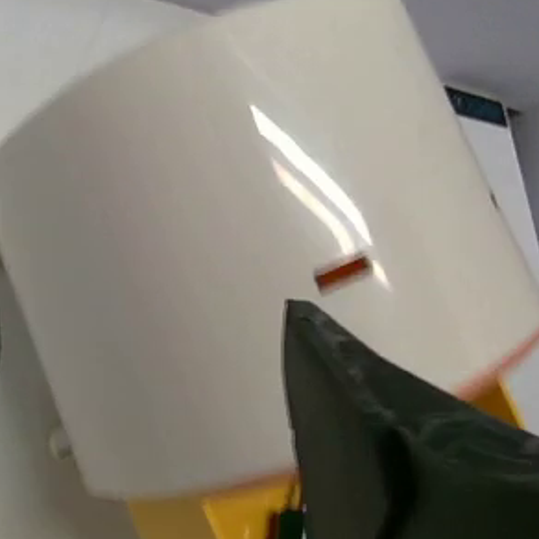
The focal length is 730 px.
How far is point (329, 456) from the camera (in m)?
0.104
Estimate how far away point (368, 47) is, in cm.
29.5
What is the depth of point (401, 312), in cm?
26.4
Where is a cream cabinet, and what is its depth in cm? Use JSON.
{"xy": [215, 261], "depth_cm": 26.4}
